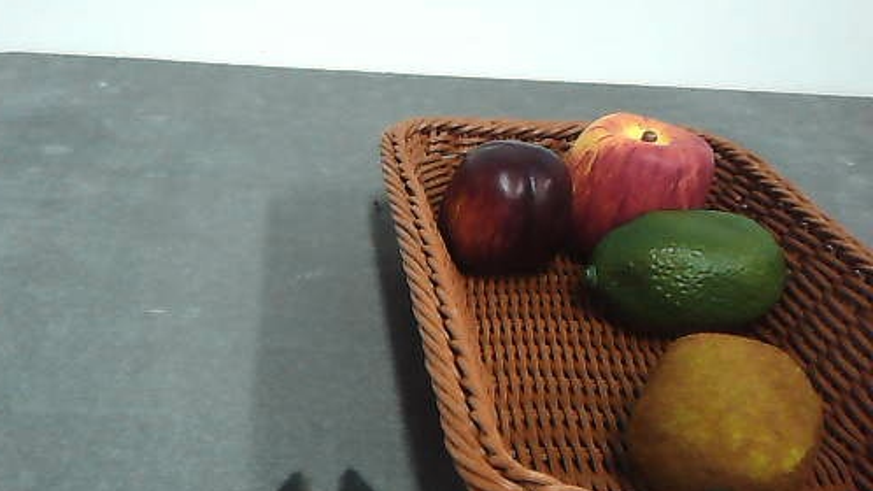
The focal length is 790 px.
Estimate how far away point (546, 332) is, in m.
0.361
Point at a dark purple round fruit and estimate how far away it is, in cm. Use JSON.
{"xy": [509, 197], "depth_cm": 36.6}
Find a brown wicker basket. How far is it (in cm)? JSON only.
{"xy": [535, 377], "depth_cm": 32.8}
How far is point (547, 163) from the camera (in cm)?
37.5
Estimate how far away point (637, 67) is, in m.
0.729
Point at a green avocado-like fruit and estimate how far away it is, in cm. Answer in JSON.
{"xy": [672, 269], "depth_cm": 33.3}
